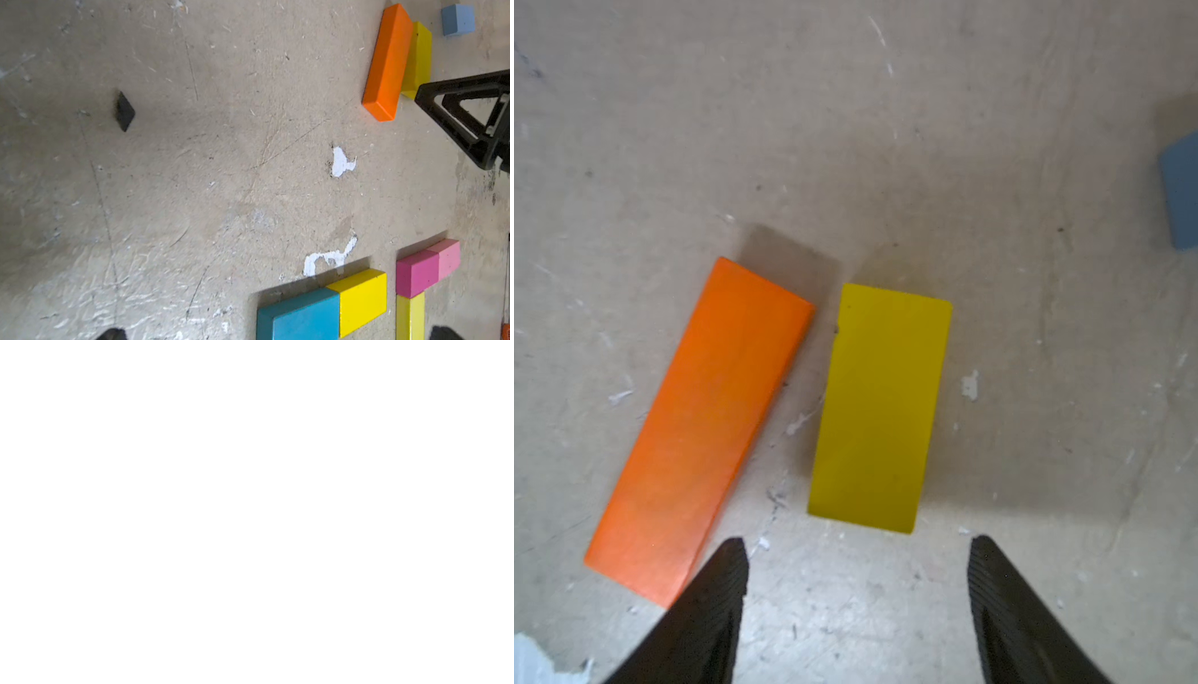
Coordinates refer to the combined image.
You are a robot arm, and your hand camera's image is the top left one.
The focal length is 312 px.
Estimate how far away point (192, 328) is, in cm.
15.4
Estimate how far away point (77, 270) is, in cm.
12.1
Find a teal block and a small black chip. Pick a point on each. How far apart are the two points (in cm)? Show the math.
Teal block: at (298, 327), depth ≈ 18.3 cm
Small black chip: at (125, 111), depth ≈ 13.1 cm
Gap in the image plane ≈ 13.4 cm
Depth gap = 18.3 - 13.1 = 5.2 cm
Straight-line distance = sqrt(gap in the image plane^2 + depth gap^2) = sqrt(13.4^2 + 5.2^2) = 14.4 cm
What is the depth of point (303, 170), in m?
0.20
